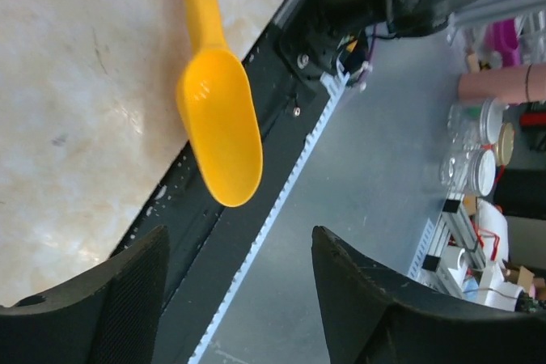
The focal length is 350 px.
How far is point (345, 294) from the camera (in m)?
0.104
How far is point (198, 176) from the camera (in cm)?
31.1
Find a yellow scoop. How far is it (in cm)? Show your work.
Pixel: (213, 89)
Edge pixels: (178, 108), (250, 92)
Size in pixels = √((250 - 178)² + (108 - 92)²) = 74 px
Actual size ≈ 6.1 cm
Depth = focal length × actual size / size in pixels = 350 × 6.1 / 74 = 28.9 cm
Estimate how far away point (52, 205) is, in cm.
23.8
